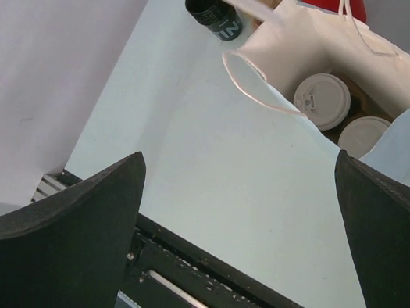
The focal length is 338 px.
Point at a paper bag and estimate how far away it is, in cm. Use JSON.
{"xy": [315, 42], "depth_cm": 51.2}
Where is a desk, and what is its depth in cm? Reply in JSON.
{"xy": [221, 168], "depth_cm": 69.6}
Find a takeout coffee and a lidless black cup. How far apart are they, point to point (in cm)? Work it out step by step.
Takeout coffee: pixel (322, 100), depth ≈ 53.0 cm
Lidless black cup: pixel (215, 11), depth ≈ 68.9 cm
Gap across the image ≈ 26.3 cm
Depth gap = 68.9 − 53.0 = 15.9 cm
Straight-line distance = √(gap across the image² + depth gap²) = √(26.3² + 15.9²) = 30.7 cm
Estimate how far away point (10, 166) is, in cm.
83.6
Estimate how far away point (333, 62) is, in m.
0.557
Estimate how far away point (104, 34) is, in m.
0.962
